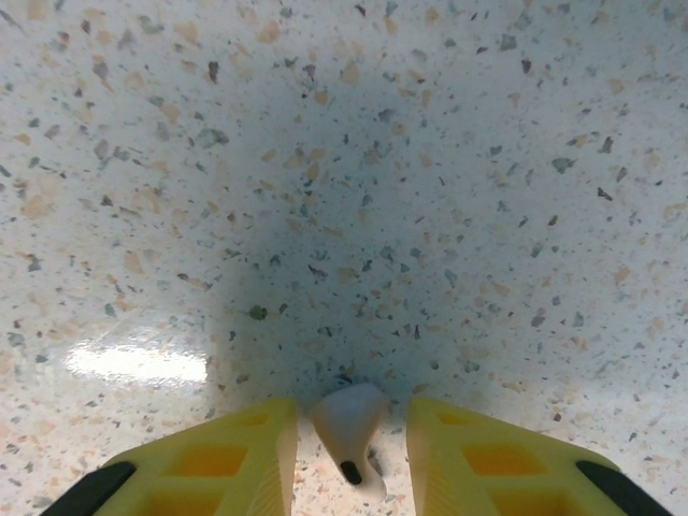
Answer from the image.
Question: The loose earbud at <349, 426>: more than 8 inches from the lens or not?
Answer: nope

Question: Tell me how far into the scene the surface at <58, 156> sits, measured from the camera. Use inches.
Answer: 3.1 inches

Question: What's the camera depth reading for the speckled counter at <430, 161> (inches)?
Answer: 3.3 inches

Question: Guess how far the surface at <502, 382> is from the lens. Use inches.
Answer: 3.9 inches

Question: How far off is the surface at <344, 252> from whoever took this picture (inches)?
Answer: 3.5 inches

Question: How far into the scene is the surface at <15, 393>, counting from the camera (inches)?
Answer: 3.6 inches

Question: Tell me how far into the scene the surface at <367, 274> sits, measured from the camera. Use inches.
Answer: 3.5 inches

